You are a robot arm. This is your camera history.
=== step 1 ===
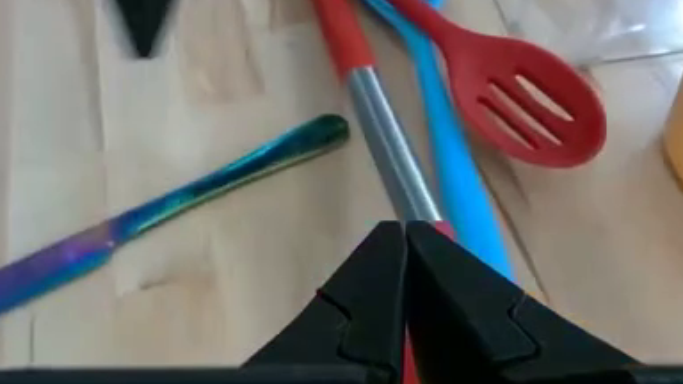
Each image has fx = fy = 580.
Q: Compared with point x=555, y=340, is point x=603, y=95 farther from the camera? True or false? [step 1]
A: True
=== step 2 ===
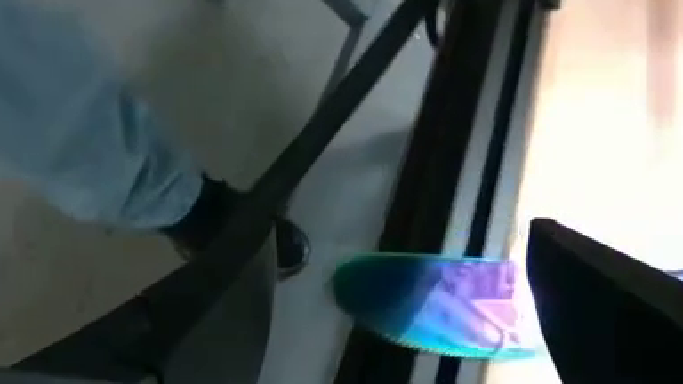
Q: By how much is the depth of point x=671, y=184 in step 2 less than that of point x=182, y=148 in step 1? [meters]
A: 0.089
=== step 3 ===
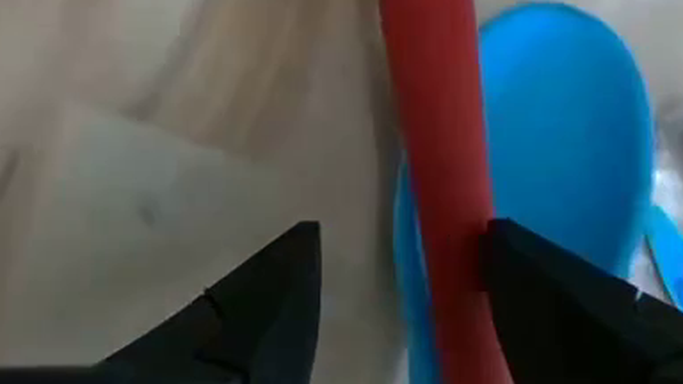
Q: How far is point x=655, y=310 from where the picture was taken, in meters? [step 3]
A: 0.069
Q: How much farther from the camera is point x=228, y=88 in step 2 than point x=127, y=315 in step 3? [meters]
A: 0.767
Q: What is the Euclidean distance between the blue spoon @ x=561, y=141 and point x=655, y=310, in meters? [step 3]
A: 0.072
